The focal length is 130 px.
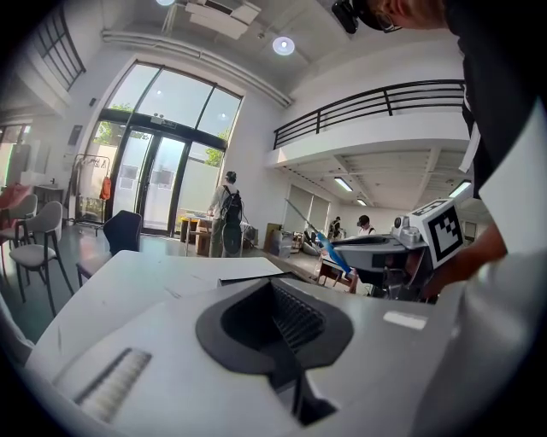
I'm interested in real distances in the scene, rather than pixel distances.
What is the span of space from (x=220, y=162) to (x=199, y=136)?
891mm

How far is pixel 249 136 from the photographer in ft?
11.020

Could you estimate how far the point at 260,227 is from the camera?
3.983 m

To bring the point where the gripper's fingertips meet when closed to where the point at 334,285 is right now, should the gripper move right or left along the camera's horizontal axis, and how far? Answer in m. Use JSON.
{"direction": "right", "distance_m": 1.113}

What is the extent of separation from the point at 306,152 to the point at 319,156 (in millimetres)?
291

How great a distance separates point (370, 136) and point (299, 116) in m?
2.402

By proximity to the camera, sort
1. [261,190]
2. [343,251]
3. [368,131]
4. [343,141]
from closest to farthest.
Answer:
[343,251]
[368,131]
[343,141]
[261,190]

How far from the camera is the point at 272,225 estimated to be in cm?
426.3

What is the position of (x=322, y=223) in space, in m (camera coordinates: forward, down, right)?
(5.953, 0.393, 2.552)

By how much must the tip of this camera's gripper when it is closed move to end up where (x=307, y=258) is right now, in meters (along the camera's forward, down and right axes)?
(4.158, 1.454, 1.298)

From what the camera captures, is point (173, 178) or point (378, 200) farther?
point (378, 200)

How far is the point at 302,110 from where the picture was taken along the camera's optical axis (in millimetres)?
3114

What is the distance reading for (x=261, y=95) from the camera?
10.963 feet

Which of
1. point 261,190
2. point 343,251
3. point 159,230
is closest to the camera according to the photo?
point 343,251

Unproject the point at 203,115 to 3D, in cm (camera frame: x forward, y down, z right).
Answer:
(274.6, -269.5, -177.7)

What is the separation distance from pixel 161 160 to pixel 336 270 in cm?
441.0

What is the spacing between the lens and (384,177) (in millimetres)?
2760

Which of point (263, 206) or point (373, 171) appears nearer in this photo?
point (373, 171)

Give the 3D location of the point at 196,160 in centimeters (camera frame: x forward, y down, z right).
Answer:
(290.5, -139.3, -188.2)

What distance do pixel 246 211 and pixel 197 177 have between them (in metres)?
1.603

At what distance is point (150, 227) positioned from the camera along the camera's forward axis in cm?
244.4

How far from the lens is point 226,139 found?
3228 mm

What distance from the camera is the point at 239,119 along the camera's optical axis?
3112mm

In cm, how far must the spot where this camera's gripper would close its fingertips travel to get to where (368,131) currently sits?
257.3

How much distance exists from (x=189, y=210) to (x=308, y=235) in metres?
4.793

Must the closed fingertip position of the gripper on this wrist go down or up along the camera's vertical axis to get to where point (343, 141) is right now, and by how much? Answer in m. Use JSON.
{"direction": "up", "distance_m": 1.370}

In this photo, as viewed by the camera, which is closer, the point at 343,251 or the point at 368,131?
the point at 343,251
